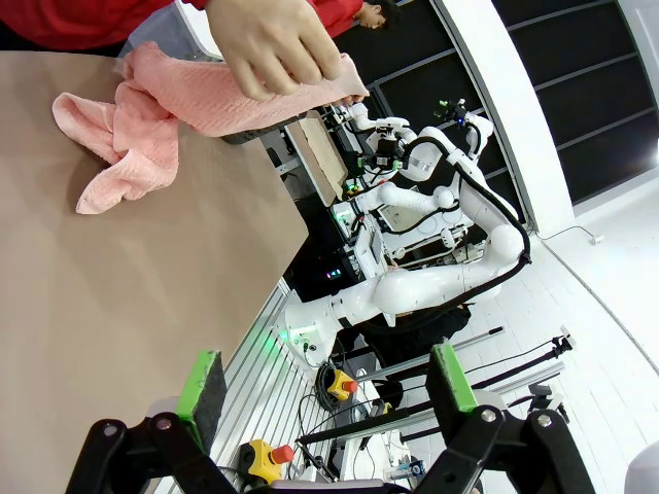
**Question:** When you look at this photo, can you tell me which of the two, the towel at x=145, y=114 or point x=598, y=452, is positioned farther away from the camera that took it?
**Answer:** Point x=598, y=452.

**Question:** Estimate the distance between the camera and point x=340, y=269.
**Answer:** 2.53 m.

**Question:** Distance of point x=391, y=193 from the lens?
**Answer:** 2.04 m.

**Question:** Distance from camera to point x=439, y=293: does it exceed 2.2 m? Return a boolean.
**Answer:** False

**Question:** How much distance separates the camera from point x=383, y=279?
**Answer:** 1.02 m.

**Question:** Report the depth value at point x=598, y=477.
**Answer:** 1.61 m.

